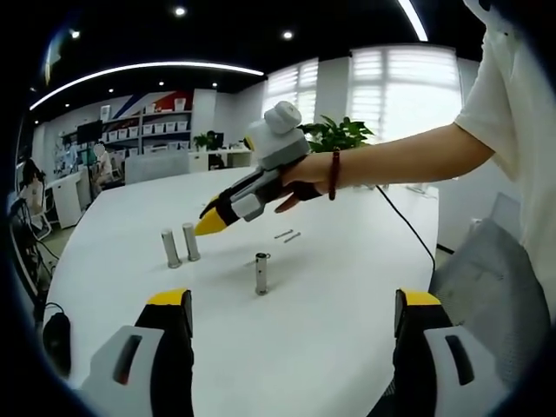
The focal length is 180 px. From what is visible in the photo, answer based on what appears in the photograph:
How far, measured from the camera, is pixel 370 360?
139mm

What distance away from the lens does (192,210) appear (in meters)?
0.48

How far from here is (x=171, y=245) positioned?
0.804 feet

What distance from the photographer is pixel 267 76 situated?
141.05 inches

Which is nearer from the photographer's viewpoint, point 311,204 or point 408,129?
point 311,204

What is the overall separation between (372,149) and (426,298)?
0.609 feet

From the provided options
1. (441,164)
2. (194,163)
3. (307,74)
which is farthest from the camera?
(307,74)

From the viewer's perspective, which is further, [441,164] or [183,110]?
[183,110]

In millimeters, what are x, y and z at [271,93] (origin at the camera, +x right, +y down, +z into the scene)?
(-434, -2753, 3611)

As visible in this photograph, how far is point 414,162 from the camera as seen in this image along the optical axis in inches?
7.47

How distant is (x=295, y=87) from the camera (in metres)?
3.07

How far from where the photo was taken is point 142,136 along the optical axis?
10.441ft

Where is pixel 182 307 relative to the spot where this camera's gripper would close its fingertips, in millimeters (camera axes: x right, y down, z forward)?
(-59, -9, -41)

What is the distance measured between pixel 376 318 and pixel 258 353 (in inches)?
6.16

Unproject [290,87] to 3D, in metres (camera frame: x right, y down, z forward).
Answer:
(0.007, -2.577, 3.168)

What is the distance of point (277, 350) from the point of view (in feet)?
0.51

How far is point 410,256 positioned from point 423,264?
0.04 m

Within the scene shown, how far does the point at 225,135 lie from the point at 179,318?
18.241ft

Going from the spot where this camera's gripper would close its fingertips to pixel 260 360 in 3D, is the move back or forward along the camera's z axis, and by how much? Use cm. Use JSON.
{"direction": "forward", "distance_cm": 2.7}

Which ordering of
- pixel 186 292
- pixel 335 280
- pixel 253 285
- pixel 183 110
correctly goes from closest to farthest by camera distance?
1. pixel 186 292
2. pixel 253 285
3. pixel 335 280
4. pixel 183 110

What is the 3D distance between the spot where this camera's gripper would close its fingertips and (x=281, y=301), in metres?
0.13

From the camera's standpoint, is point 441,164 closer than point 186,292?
No

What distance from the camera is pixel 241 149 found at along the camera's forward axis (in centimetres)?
315.5

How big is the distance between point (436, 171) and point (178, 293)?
0.977 ft

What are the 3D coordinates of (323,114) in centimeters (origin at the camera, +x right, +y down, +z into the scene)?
(54.8, -161.3, 269.2)

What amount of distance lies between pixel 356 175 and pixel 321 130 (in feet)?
2.48

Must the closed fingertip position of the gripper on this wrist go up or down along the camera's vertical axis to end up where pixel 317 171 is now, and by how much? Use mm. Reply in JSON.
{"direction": "up", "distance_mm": 108}
